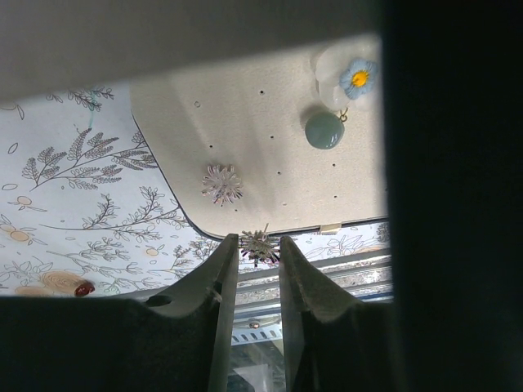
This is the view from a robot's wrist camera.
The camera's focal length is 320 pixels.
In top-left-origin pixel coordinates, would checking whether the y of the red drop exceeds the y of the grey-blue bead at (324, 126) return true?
yes

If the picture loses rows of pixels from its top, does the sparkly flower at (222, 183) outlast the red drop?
no

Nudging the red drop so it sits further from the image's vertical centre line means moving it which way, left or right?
left

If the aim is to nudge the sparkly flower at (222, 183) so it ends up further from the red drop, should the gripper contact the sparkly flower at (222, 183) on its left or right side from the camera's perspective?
left

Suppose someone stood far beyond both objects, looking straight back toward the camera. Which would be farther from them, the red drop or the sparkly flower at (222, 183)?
the sparkly flower

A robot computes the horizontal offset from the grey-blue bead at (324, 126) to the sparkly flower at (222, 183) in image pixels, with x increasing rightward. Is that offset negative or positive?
negative

